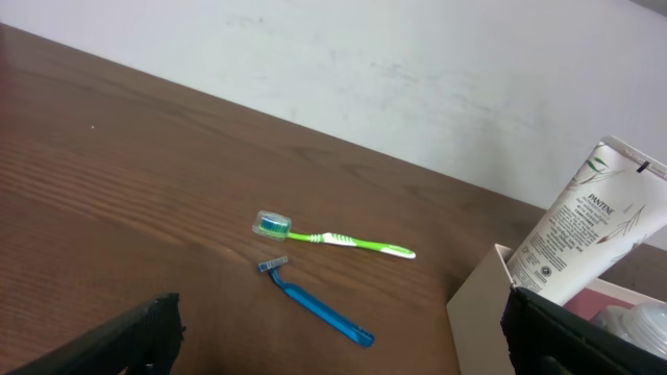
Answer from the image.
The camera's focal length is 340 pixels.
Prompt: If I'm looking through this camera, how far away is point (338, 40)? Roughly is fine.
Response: It's roughly 53 centimeters from the lens.

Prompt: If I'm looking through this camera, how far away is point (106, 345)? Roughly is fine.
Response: It's roughly 7 centimeters from the lens.

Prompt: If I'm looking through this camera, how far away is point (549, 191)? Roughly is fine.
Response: It's roughly 65 centimeters from the lens.

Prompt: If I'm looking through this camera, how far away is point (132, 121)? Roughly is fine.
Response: It's roughly 44 centimeters from the lens.

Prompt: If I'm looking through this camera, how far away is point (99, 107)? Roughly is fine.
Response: It's roughly 44 centimeters from the lens.

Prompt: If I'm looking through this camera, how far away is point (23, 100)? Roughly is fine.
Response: It's roughly 40 centimeters from the lens.

